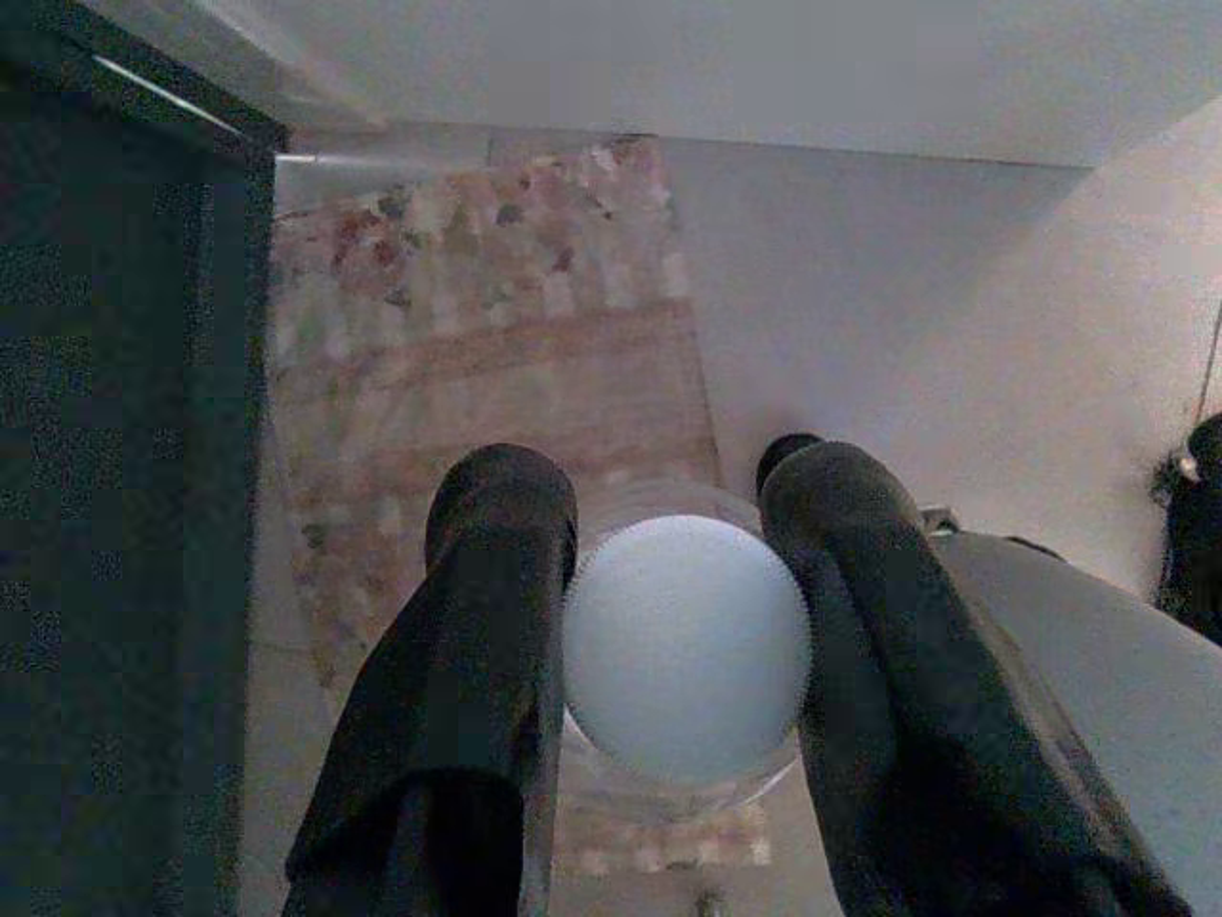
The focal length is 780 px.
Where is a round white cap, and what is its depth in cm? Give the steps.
Location: (684, 640)
Edge pixels: (687, 514), (687, 784)
Apparent size = 784 - 514 = 270 px
True size ≈ 2.8 cm
Depth = focal length * true size / apparent size = 780 * 2.8 / 270 = 8.1 cm
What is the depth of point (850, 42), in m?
0.411
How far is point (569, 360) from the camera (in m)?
0.643
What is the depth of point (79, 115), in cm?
48.1
